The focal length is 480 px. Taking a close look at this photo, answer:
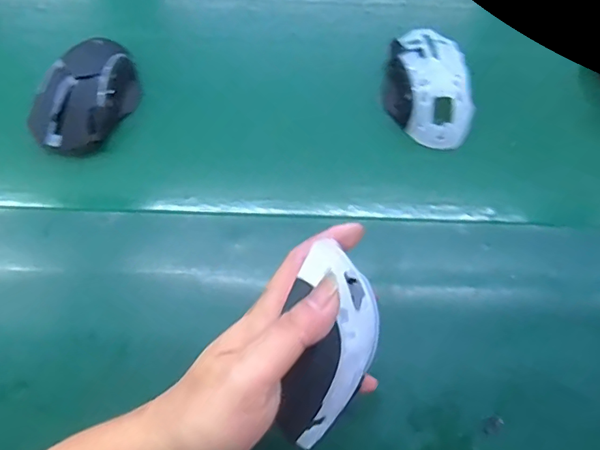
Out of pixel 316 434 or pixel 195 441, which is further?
pixel 316 434

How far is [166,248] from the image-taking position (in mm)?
388

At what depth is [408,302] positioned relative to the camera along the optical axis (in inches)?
14.77

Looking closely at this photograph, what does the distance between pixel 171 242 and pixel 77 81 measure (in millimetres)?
155

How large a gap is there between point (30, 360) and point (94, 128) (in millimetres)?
186

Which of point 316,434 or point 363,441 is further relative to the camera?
point 363,441

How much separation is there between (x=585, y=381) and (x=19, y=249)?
1.455 feet

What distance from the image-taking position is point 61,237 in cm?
38.0

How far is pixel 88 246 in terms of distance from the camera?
1.248 ft

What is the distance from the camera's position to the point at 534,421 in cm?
35.0

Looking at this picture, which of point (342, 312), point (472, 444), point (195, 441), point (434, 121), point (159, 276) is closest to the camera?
point (195, 441)

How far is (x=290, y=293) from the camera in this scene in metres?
0.25

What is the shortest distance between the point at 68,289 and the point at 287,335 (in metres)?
0.22

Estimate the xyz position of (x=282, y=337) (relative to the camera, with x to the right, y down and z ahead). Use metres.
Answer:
(-0.009, 0.054, 0.231)

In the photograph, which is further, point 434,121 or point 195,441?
point 434,121

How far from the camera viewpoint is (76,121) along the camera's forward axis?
0.40 meters

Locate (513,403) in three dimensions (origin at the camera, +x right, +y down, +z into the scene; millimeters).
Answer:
(157, 131, 353)

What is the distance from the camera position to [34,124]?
40.0 cm

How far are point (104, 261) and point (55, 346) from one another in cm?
7.0

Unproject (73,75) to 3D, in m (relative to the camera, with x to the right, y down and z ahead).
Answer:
(-0.186, -0.123, 0.396)

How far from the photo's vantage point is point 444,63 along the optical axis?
42.5cm

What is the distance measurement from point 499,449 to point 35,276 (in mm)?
366

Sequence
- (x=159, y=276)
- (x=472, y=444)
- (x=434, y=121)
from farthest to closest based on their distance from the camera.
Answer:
1. (x=434, y=121)
2. (x=159, y=276)
3. (x=472, y=444)
